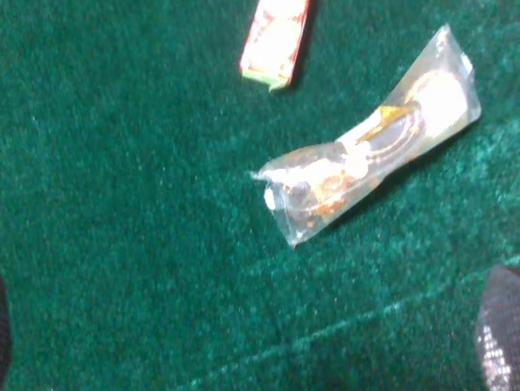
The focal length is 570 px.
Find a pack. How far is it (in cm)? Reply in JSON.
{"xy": [283, 9], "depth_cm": 32.5}
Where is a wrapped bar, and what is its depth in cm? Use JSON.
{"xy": [369, 146], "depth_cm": 28.8}
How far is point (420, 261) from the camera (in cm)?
32.0
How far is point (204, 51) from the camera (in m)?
0.34
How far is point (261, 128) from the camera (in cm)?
33.4
